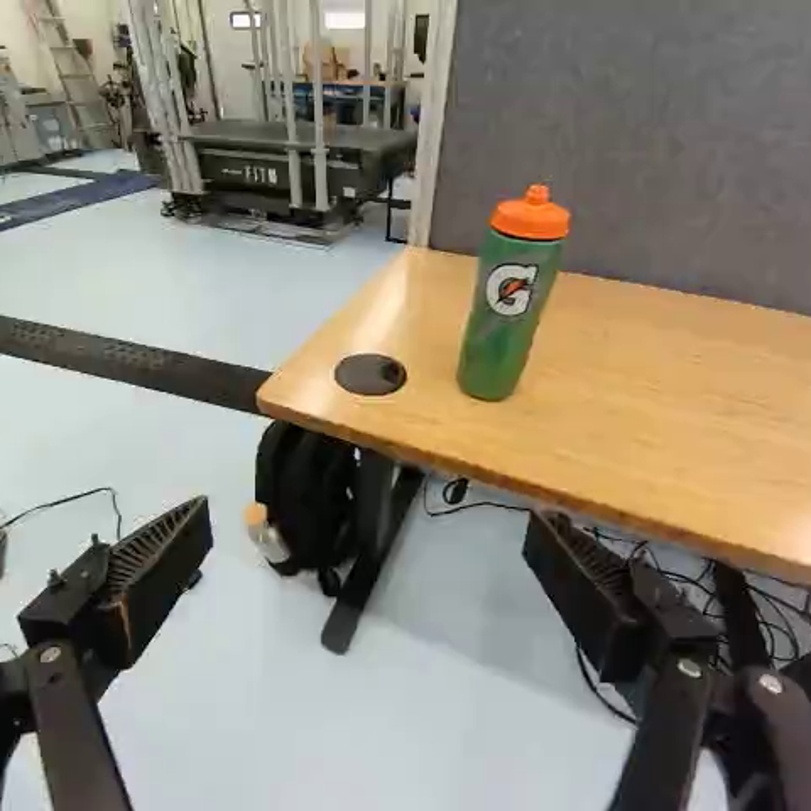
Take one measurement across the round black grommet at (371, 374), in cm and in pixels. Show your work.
Actual span ≈ 9.3 cm
Opposite edges: (335, 374), (406, 374)
Apparent span = 406 - 335 = 71 px
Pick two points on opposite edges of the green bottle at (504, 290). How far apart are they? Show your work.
Actual span ≈ 7.0 cm
Opposite edges: (477, 284), (546, 300)
Apparent span = sqrt((546 - 477)^2 + (300 - 284)^2) = 71 px
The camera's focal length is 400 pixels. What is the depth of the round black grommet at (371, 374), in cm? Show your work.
Distance = focal length * actual span / apparent span = 400 * 9.3 / 71 = 52.4 cm
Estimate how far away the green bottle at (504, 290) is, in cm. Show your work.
Distance = focal length * actual span / apparent span = 400 * 7.0 / 71 = 39.4 cm
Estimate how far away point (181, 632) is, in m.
0.96
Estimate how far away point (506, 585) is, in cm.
107.4
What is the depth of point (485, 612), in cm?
102.0
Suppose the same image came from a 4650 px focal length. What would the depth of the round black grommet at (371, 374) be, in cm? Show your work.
Distance = focal length * actual span / apparent span = 4650 * 9.3 / 71 = 609.1 cm
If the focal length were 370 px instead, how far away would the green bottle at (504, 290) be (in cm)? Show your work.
Distance = focal length * actual span / apparent span = 370 * 7.0 / 71 = 36.5 cm
